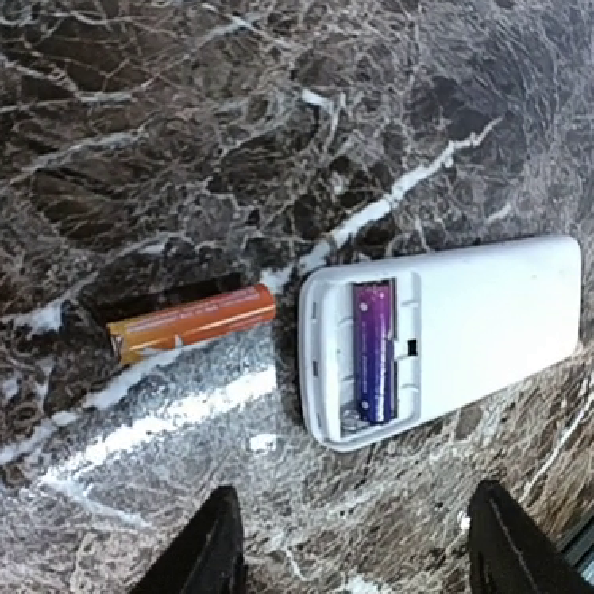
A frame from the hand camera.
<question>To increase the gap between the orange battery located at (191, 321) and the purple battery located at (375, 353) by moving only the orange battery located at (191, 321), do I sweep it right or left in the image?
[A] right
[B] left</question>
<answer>B</answer>
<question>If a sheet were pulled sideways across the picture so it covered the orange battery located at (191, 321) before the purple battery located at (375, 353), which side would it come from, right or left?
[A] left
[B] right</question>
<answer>A</answer>
